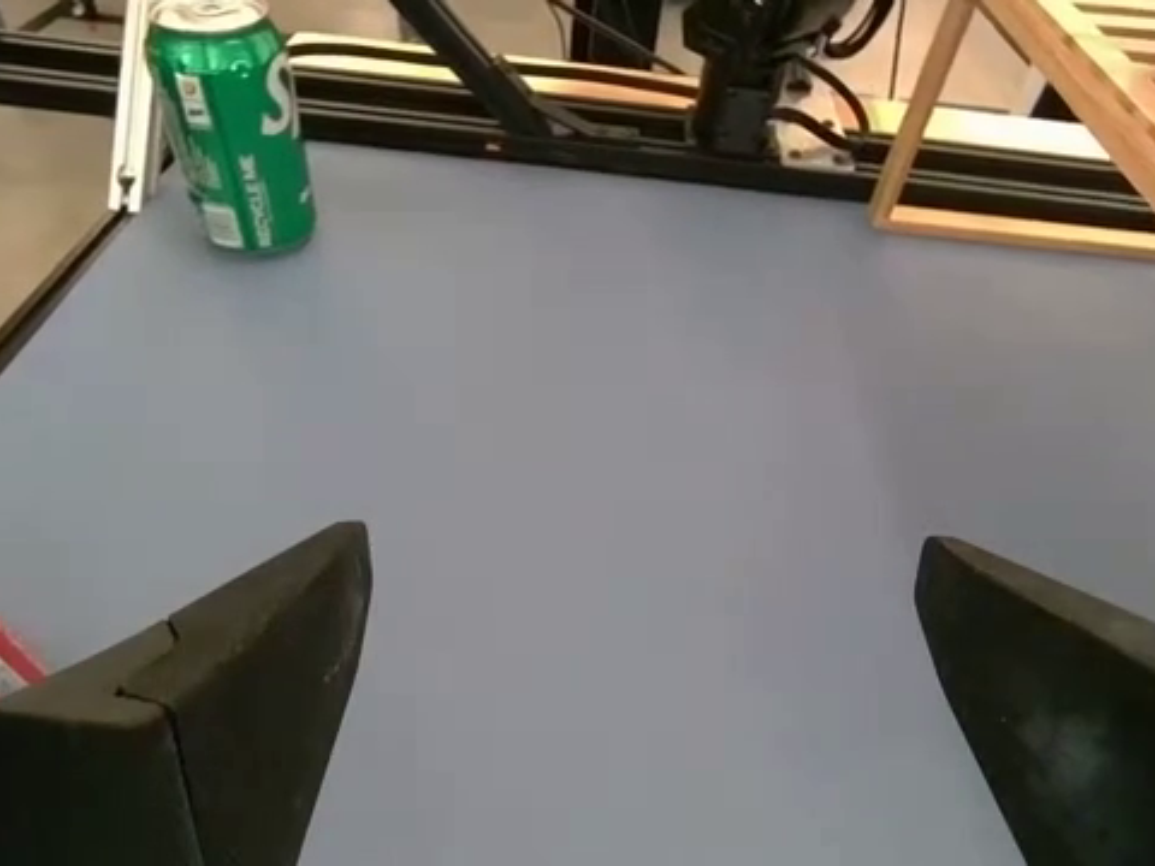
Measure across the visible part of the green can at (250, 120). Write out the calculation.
Actual size ~ 6.5 cm
Edges: (166, 136), (297, 112)
Size in the image = sqrt((297 - 166)**2 + (136 - 112)**2) = 133 px
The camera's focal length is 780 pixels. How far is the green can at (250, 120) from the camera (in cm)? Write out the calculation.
Depth = focal length * actual size / size in the image = 780 * 6.5 / 133 = 38.1 cm
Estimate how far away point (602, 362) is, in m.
0.407
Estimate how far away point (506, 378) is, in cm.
39.2
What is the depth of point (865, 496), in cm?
36.1
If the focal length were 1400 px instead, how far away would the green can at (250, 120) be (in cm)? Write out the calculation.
Depth = focal length * actual size / size in the image = 1400 * 6.5 / 133 = 68.4 cm
